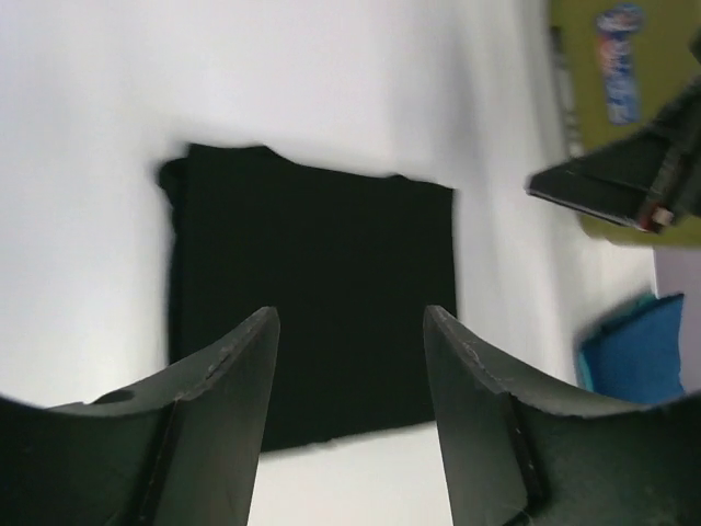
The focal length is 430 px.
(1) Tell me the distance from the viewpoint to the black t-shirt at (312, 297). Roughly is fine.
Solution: About 35 cm
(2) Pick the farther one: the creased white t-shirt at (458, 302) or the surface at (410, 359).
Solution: I can't find the creased white t-shirt in this picture.
